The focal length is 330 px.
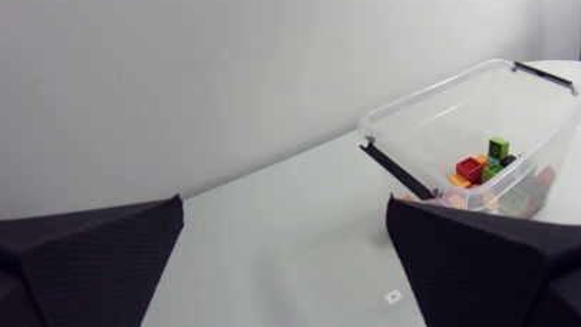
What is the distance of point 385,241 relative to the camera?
436 mm

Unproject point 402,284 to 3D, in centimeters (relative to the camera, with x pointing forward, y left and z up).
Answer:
(37.3, -13.9, -15.5)

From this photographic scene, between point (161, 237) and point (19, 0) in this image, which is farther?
point (19, 0)

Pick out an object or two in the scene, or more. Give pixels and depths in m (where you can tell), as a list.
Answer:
- container (469,82): 0.409 m
- bricks (492,168)

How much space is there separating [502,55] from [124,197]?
3.527 ft

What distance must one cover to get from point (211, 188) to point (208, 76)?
0.23 metres

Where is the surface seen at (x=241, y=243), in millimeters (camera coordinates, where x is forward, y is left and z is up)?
(500, 76, -127)

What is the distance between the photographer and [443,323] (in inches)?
2.72

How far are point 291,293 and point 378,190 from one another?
0.23m

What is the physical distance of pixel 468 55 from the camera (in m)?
0.74

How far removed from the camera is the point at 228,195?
0.61 meters

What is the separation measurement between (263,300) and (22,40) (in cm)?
55.9

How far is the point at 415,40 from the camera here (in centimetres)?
65.9

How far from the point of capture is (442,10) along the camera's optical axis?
64.8 centimetres

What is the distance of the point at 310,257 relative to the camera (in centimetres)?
44.7

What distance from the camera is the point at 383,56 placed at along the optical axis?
647mm

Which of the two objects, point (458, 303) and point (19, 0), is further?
point (19, 0)

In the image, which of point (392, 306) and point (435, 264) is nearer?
point (435, 264)
